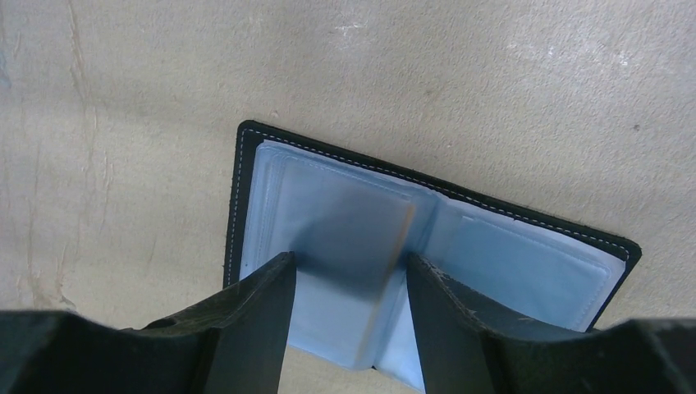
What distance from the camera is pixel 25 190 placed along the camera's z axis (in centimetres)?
19.9

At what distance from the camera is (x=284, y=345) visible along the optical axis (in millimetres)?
119

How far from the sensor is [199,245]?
7.15 inches

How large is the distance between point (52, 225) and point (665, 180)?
0.294 m

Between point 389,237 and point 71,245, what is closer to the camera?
point 389,237

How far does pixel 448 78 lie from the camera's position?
0.125 metres

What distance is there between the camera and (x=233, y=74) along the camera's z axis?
0.144 meters

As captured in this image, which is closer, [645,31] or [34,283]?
[645,31]

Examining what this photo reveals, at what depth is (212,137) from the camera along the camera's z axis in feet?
0.514

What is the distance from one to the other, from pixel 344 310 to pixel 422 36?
0.372 feet

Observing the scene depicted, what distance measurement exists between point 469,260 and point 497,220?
0.019 meters

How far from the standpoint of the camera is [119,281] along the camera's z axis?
20.8 cm

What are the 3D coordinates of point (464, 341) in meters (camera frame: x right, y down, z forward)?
(0.022, 0.028, 0.072)

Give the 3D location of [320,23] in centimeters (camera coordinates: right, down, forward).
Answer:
(-1.2, -6.5, 12.9)

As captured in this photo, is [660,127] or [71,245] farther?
[71,245]

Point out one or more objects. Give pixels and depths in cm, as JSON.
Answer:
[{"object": "card holder", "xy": [518, 263], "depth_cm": 13.1}, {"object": "pale blue credit card", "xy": [345, 238], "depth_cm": 14.3}]

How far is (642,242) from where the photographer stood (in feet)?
0.419

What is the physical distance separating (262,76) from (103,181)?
0.109 metres
